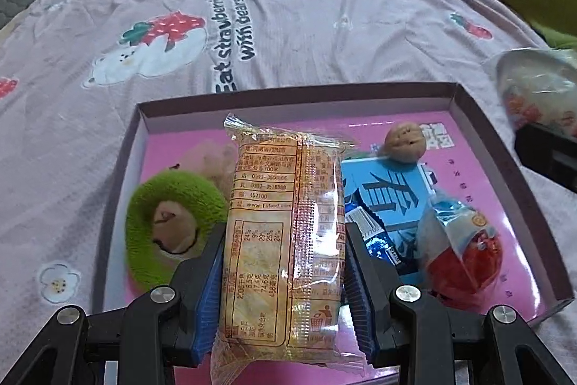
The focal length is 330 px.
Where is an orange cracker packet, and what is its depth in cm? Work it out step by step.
Pixel: (284, 219)
Endpoints: (224, 256), (343, 264)
Size in the image = sqrt((343 - 224)^2 + (264 - 256)^2) = 119 px
Physical size: about 3.7 cm
Distance = focal length * physical size / size in the image = 330 * 3.7 / 119 = 10.3 cm
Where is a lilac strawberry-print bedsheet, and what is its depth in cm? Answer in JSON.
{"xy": [294, 7], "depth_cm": 43.7}
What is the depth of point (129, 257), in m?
0.168
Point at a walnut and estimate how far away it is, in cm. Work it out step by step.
Pixel: (406, 143)
Endpoints: (397, 162), (411, 122)
Size in the image = sqrt((411 - 397)^2 + (162 - 122)^2) = 42 px
Physical size: about 3.3 cm
Distance = focal length * physical size / size in the image = 330 * 3.3 / 42 = 25.9 cm
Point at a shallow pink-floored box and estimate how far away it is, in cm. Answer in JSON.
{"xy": [479, 113], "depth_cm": 25.8}
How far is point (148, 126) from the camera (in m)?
0.268
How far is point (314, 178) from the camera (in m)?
0.112
